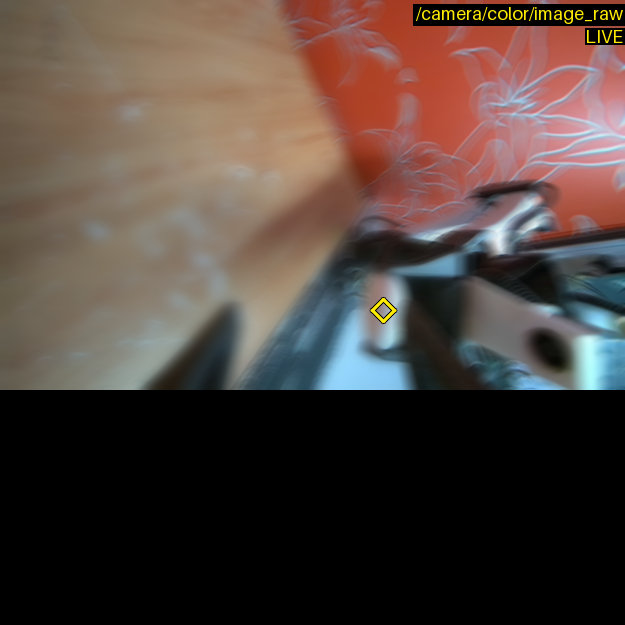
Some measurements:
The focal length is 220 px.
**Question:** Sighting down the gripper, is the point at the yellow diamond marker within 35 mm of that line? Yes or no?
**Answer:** no

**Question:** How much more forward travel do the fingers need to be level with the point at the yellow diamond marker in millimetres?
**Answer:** 35 mm

